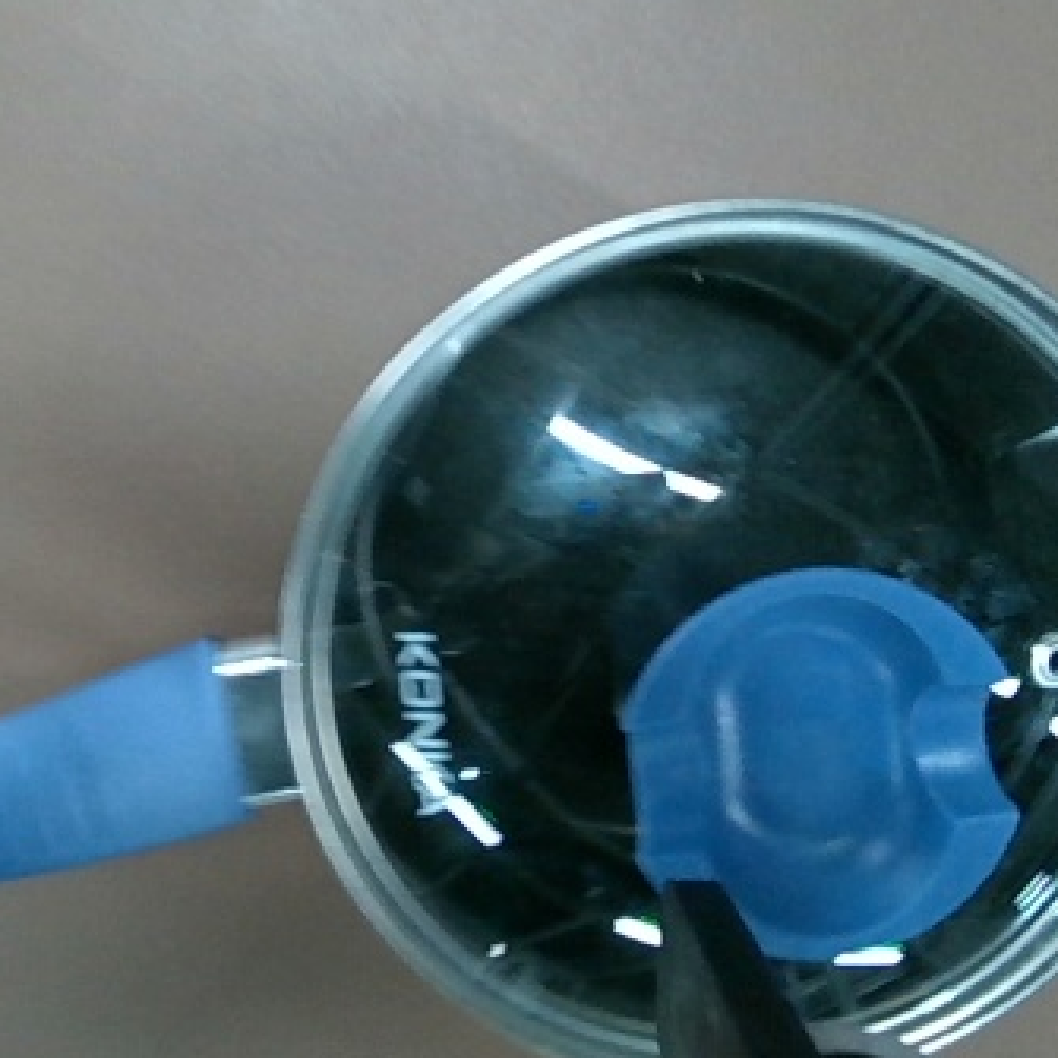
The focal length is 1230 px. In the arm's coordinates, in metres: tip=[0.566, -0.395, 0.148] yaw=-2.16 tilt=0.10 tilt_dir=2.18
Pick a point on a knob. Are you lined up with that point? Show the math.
Knob: pixel (819, 756)
Going straight down, the gripper lands at: (342, 695)
Error right in the image ≈ 0.077 m
Error up in the image ≈ 0.007 m, after correcting for the viewing angle (in raw pixels, the point is below the landing spot)
Image right, in the arm's axes = (cos(yaw), sin(yaw)) = (cos(-2.16), sin(-2.16)) = (-0.556, -0.831)
Image up, in the arm's axes = (-sin(yaw), cos(yaw)) = (0.831, -0.556)
Move = error right * image right + error up * image up = 0.077 * (-0.556, -0.831) + 0.007 * (0.831, -0.556) = (-0.037, -0.068) m
Target = tip + move = (0.566, -0.395) + (-0.037, -0.068) = (0.529, -0.463) m
Distance to move = sqrt((-0.037)^2 + (-0.068)^2) = 0.077 m
Lined up (within 0.02 m)? 0.077 >= 0.02, so no
